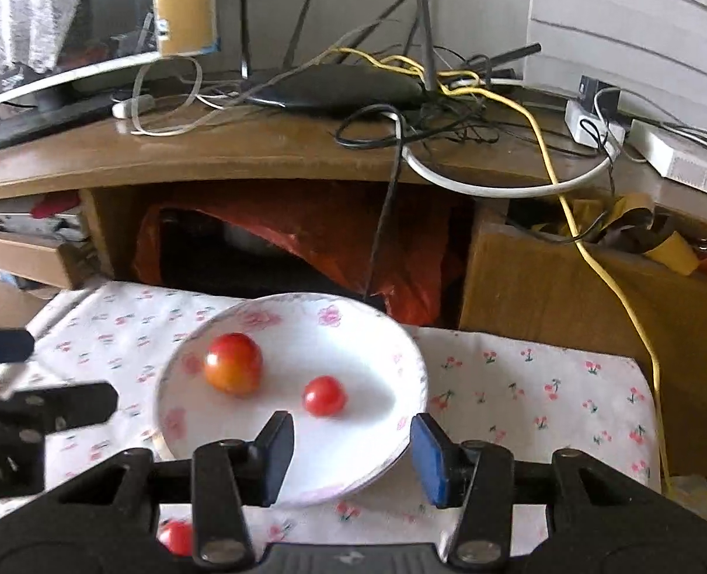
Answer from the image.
distance from camera to pixel (599, 4)?
(A) 689 mm
(B) 1121 mm
(C) 424 mm
(D) 261 mm
=> (C) 424 mm
How far into the scene is pixel (696, 234), counting from the camera?
(A) 120 mm
(B) 266 mm
(C) 179 mm
=> (B) 266 mm
Is pixel (312, 374) more than 200 mm from where the picture was taken?
(A) No
(B) Yes
=> (B) Yes
Which sits in front relative to the camera, pixel (452, 13) or pixel (139, 402)?
(A) pixel (452, 13)
(B) pixel (139, 402)
=> (B) pixel (139, 402)
how far away is pixel (166, 18) from the camera in this shot
(A) 230 mm
(B) 873 mm
(C) 1702 mm
(D) 448 mm
=> (D) 448 mm
Work out how far pixel (179, 195) is from the camera's viewpoint.
(A) 3496 mm
(B) 1775 mm
(C) 901 mm
(D) 458 mm
=> (D) 458 mm
